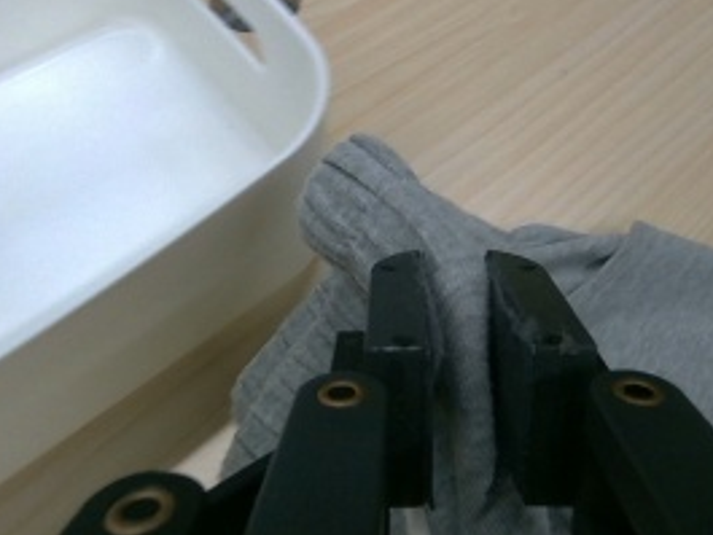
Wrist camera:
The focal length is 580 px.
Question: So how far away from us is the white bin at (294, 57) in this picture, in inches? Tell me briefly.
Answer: The white bin at (294, 57) appears at a camera distance of 7.6 in.

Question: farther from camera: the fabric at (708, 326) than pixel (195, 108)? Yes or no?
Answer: no

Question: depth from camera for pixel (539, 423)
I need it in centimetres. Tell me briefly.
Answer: Seen from the camera, pixel (539, 423) lies at a depth of 7.6 cm.

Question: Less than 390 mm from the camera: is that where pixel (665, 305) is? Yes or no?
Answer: yes

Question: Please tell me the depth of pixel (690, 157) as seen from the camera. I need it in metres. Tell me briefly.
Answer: From the viewpoint of this photo, pixel (690, 157) is 0.279 m away.

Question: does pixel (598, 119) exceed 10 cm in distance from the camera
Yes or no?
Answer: yes

